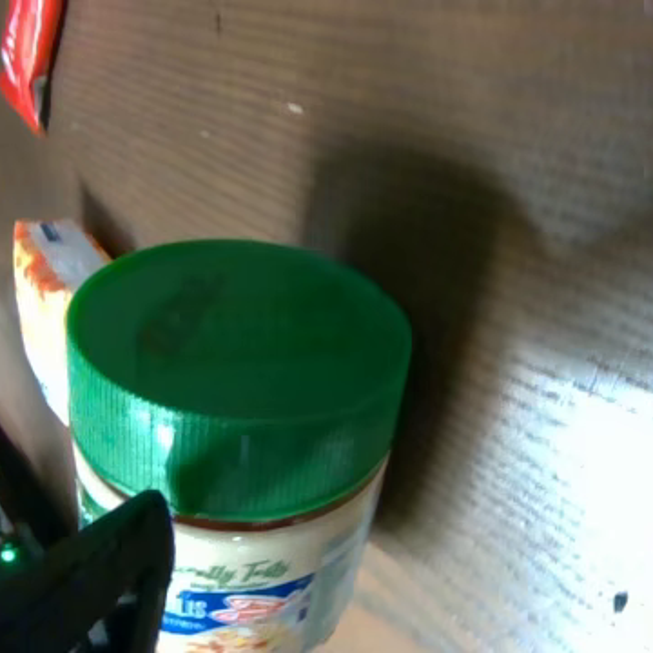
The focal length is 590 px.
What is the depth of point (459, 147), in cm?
11.5
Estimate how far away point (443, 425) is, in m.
0.137
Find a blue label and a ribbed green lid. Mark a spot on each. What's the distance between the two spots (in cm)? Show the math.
Blue label: at (204, 610), depth ~ 11.0 cm
Ribbed green lid: at (240, 343), depth ~ 10.7 cm
Offset in the image plane ~ 5.1 cm
Depth offset = 11.0 - 10.7 = 0.3 cm
Total distance = sqrt(offset in the image plane**2 + depth offset**2) = sqrt(5.1**2 + 0.3**2) = 5.1 cm
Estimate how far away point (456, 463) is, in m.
0.138
